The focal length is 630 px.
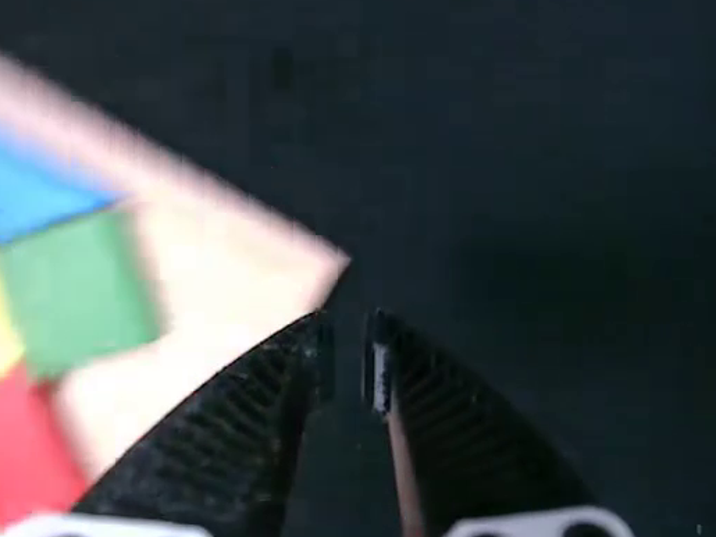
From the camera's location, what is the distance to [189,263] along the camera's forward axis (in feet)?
0.564

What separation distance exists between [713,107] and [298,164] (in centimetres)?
11.3

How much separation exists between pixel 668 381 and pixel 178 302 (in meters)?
0.142

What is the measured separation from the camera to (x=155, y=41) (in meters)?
0.160

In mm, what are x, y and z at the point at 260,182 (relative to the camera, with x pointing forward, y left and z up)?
(169, 26, 23)

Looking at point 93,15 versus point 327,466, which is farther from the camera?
point 327,466

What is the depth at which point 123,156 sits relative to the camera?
0.165 meters

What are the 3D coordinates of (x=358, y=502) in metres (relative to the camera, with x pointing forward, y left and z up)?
(0.191, 0.000, -0.070)

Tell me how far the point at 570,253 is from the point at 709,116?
0.052 m

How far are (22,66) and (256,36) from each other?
59mm

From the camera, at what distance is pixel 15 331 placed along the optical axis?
0.169 meters

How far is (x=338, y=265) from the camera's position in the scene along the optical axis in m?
0.174

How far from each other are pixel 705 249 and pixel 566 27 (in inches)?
2.90

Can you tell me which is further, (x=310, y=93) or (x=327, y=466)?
(x=327, y=466)

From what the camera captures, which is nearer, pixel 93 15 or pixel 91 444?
pixel 93 15

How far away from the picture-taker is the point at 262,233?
0.558 ft

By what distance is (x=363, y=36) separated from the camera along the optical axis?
0.528 feet

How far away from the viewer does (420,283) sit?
0.579 ft

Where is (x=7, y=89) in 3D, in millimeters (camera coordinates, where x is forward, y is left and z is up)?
(159, 87, 45)

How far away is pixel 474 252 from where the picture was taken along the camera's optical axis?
17.5 cm

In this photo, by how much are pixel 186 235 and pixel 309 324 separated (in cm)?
5.9
